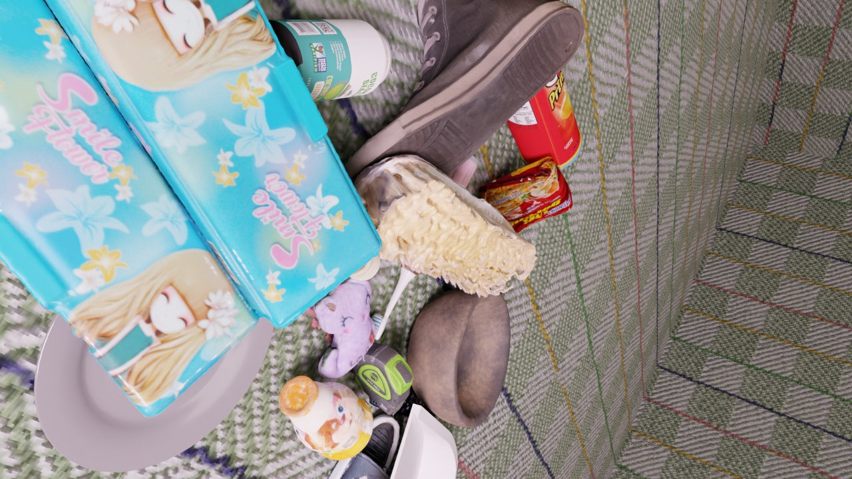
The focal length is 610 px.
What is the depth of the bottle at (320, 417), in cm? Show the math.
Edge pixels: (281, 410), (372, 411)
Actual span ≈ 8.2 cm
Apparent span = √((372 - 281)² + (411 - 410)²) = 91 px
Depth = focal length × actual span / apparent span = 610 × 8.2 / 91 = 55.0 cm
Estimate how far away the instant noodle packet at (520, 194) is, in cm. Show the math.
Edge pixels: (482, 197), (556, 163)
Actual span ≈ 10.3 cm
Apparent span = √((556 - 482)² + (197 - 163)²) = 81 px
Depth = focal length × actual span / apparent span = 610 × 10.3 / 81 = 77.6 cm
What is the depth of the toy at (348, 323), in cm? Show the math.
Edge pixels: (341, 283), (349, 371)
Actual span ≈ 8.1 cm
Apparent span = √((349 - 341)² + (371 - 283)²) = 88 px
Depth = focal length × actual span / apparent span = 610 × 8.1 / 88 = 56.1 cm
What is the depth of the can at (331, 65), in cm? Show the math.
Edge pixels: (282, 47), (390, 48)
Actual span ≈ 7.6 cm
Apparent span = √((390 - 282)² + (48 - 47)²) = 108 px
Depth = focal length × actual span / apparent span = 610 × 7.6 / 108 = 42.9 cm
